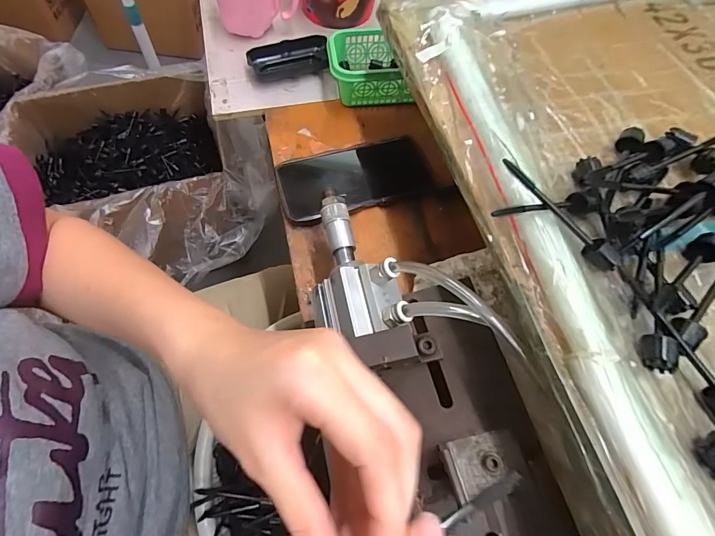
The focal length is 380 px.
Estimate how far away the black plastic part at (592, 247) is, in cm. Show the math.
Opposite edges: (503, 162), (619, 266)
Actual size ≈ 9.3 cm
Size in the image = √((619 - 503)² + (266 - 162)²) = 156 px
Depth = focal length × actual size / size in the image = 380 × 9.3 / 156 = 22.7 cm
